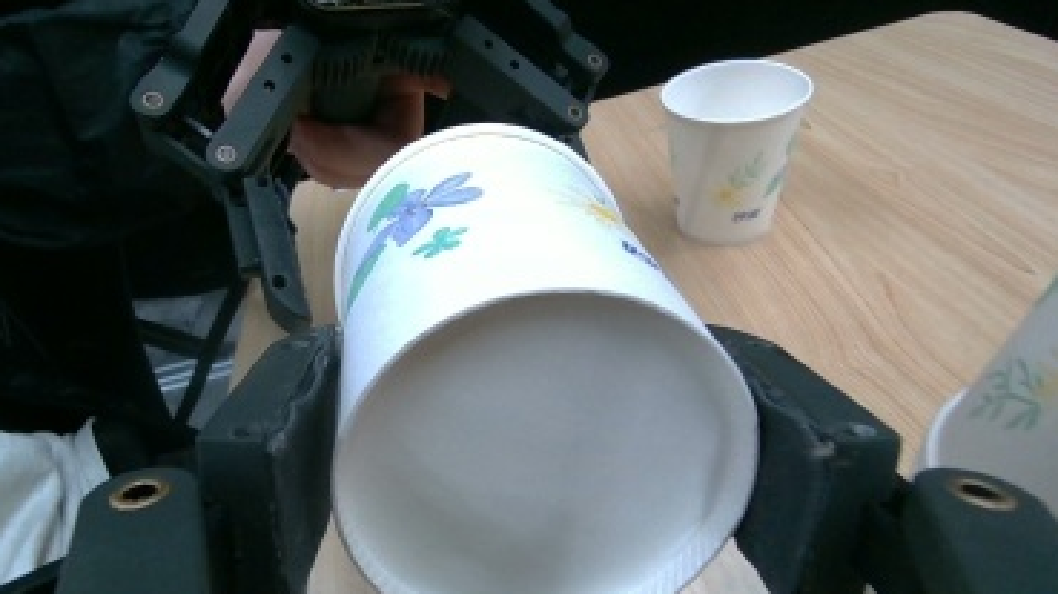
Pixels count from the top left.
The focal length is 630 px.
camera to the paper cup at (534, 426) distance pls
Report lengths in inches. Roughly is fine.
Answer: approximately 3 inches
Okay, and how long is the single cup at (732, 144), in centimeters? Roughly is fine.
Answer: approximately 10 centimeters
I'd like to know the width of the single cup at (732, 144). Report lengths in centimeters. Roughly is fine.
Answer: approximately 6 centimeters
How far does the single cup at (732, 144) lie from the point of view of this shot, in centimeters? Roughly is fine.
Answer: approximately 31 centimeters
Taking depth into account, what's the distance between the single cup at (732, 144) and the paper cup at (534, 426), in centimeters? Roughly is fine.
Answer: approximately 28 centimeters
